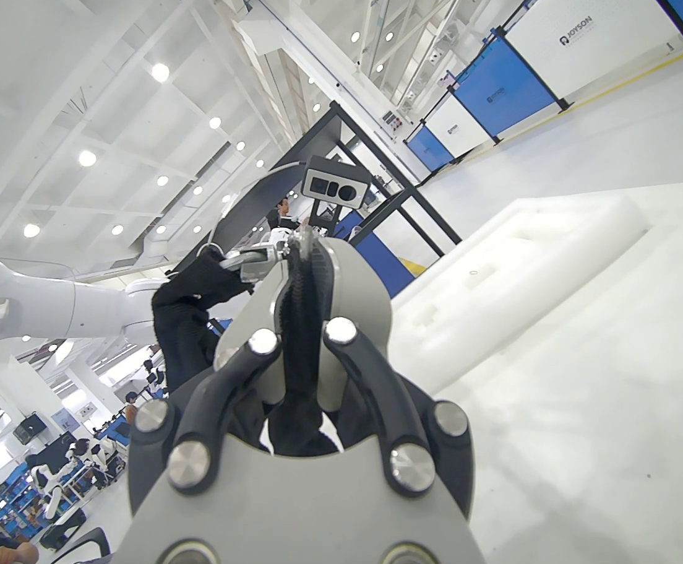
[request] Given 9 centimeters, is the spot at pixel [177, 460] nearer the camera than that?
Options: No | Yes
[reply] Yes
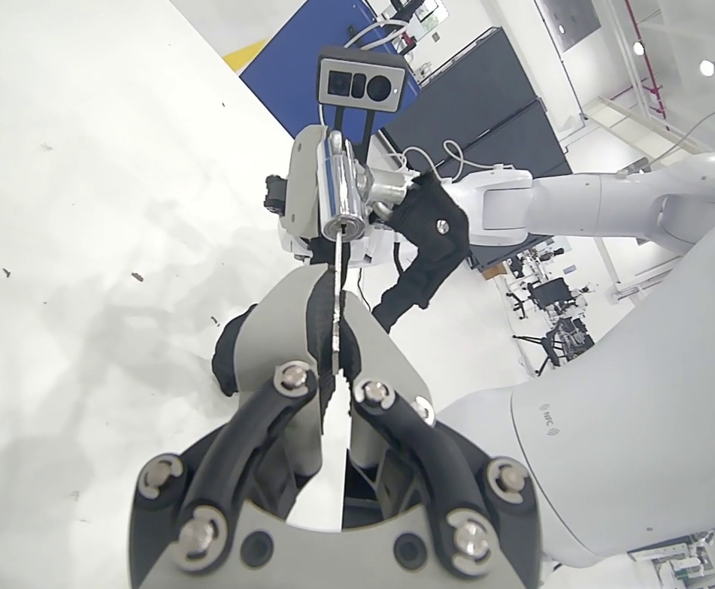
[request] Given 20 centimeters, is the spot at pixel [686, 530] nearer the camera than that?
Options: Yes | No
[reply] No
